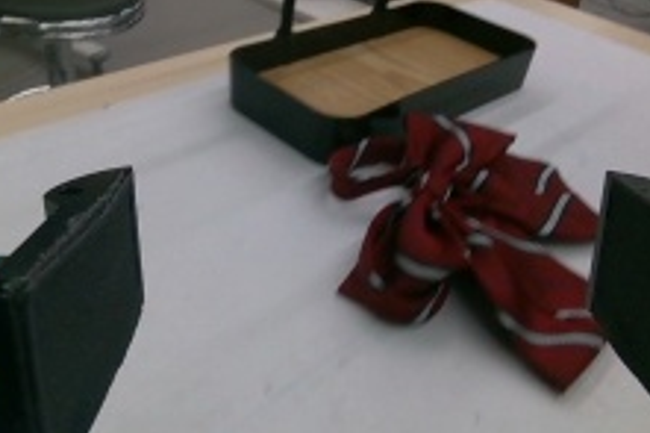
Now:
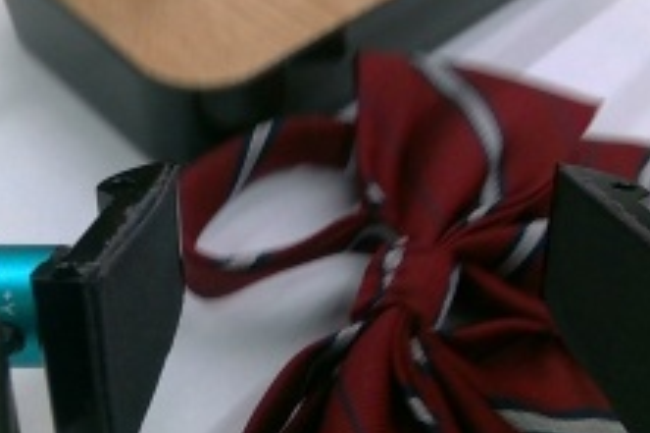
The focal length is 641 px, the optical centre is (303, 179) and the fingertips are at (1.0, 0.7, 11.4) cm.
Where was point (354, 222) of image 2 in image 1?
[407, 174]
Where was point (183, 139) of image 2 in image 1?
[327, 144]
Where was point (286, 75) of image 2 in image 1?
[371, 122]
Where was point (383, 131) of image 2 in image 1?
[418, 143]
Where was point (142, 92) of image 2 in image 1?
[312, 122]
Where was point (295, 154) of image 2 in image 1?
[378, 156]
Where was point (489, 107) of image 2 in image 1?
[466, 133]
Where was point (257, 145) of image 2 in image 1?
[361, 148]
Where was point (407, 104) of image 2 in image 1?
[428, 132]
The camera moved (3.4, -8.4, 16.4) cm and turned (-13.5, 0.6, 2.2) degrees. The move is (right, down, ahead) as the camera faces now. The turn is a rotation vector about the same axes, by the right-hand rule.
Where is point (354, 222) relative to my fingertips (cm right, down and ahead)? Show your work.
Same point in image 1: (407, 174)
Lens distortion: small
Without the rotation = (407, 174) rotated by (13.5, -0.6, -2.2) degrees = (400, 16)
Disparity in y = 16 - 222 = -206 px
Pixels from centre = 16 - 179 = -163 px
Depth = (focal length * move down - pixels from centre * move ahead) / disparity = (641 * (-8.4) - (-163) * 16.4) / (-206) = (-5384.4 - (-2673.2)) / (-206) = -2711.2 / (-206) = 13.2 cm
Right of the camera = (x - centre x) * depth / focal length = (354 - 303) * 13.2 / 641 = 1.1 cm
Down from the camera = (y - centre y) * depth / focal length = (222 - 179) * 13.2 / 641 = 0.9 cm
Offset = (right, down, depth) - fingertips = (1.1, 0.9, 13.2) - (1.0, 0.7, 11.4) = (0.1, 0.2, 1.8) cm
Between the fingers? no
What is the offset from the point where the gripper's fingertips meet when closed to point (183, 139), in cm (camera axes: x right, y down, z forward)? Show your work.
Same point in image 1: (327, 144)
Lens distortion: small
Without the rotation = (327, 144) rotated by (13.5, -0.6, -2.2) degrees = (317, -13)
Disparity in y = -13 - 139 = -152 px
Pixels from centre = -13 - 179 = -192 px
Depth = (focal length * move down - pixels from centre * move ahead) / disparity = (641 * (-8.4) - (-192) * 16.4) / (-152) = (-5384.4 - (-3148.8)) / (-152) = -2235.6 / (-152) = 14.7 cm
Right of the camera = (x - centre x) * depth / focal length = (183 - 303) * 14.7 / 641 = -2.8 cm
Down from the camera = (y - centre y) * depth / focal length = (139 - 179) * 14.7 / 641 = -0.9 cm
Offset = (right, down, depth) - fingertips = (-2.8, -0.9, 14.7) - (1.0, 0.7, 11.4) = (-3.8, -1.6, 3.3) cm
Between the fingers? no
